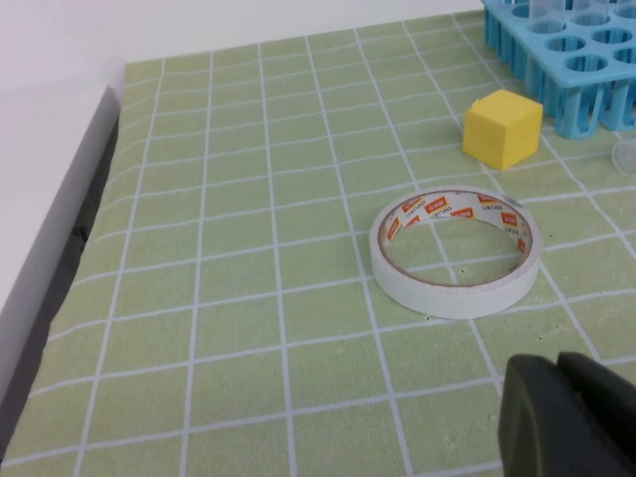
**Question:** In the real world, how wide is the tape roll located at <455, 302>?
**Answer:** 0.089 metres

**Question:** Can you tell how far the blue plastic rack located at <577, 70> is from the camera?
**Answer:** 0.417 metres

**Question:** Judging by the image, how wide do you think the yellow cube located at <502, 124> is?
**Answer:** 0.053 metres

**Question:** Seen from the camera, which is farther off, the tape roll located at <455, 302> or the yellow cube located at <502, 124>?
**Answer:** the yellow cube

